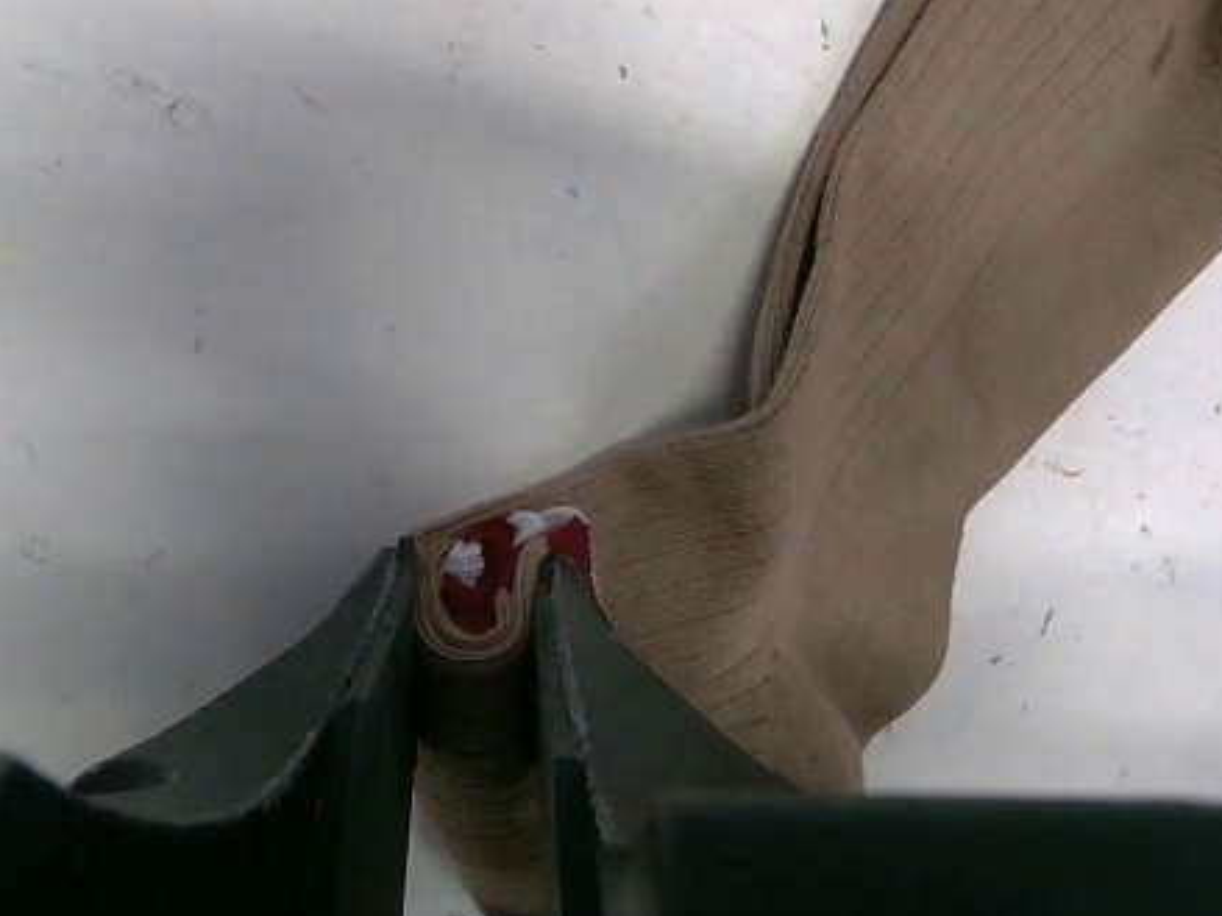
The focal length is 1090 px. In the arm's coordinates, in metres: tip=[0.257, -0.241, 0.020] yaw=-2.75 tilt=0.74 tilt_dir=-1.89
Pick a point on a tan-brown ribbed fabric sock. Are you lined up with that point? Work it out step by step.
Tan-brown ribbed fabric sock: pixel (1120, 37)
Spot straight below the gripper: (444, 548)
Offset right in the picture ≈ 0.126 m
Offset up in the picture ≈ 0.071 m
Picture right, in the arm's axes = (cos(yaw), sin(yaw)) = (cos(-2.75), sin(-2.75)) = (-0.924, -0.382)
Picture up, in the arm's axes = (-sin(yaw), cos(yaw)) = (0.382, -0.924)
Move = offset right × picture right + offset up × picture up = 0.126 × (-0.924, -0.382) + 0.071 × (0.382, -0.924) = (-0.089, -0.114) m
Target = tip + move = (0.257, -0.241) + (-0.089, -0.114) = (0.168, -0.355) m
Length of the move = √((-0.089)² + (-0.114)²) = 0.145 m
Lined up (within 0.02 m)? 0.145 ≥ 0.02, so no
